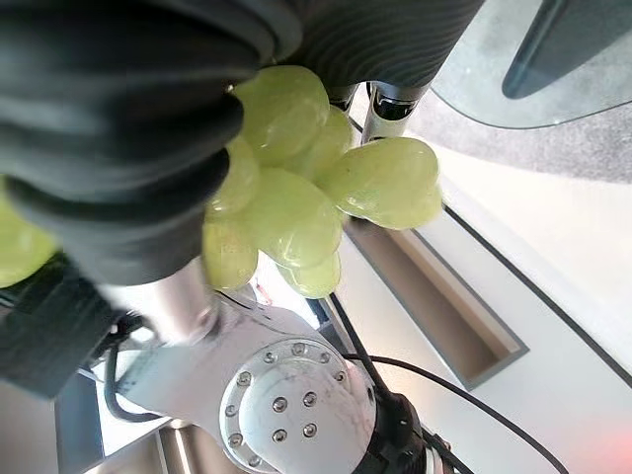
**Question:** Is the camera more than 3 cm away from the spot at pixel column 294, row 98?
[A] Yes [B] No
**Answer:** A

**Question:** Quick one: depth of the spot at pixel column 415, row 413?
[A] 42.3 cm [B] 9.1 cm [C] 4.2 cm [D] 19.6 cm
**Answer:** D

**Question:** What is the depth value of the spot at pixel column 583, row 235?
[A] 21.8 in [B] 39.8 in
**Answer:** B

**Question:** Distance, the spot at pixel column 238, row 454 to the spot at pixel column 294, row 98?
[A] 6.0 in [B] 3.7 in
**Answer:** A

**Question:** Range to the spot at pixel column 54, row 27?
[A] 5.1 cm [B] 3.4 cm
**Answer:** B

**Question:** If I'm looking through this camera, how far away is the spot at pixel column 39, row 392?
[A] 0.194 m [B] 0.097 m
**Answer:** B

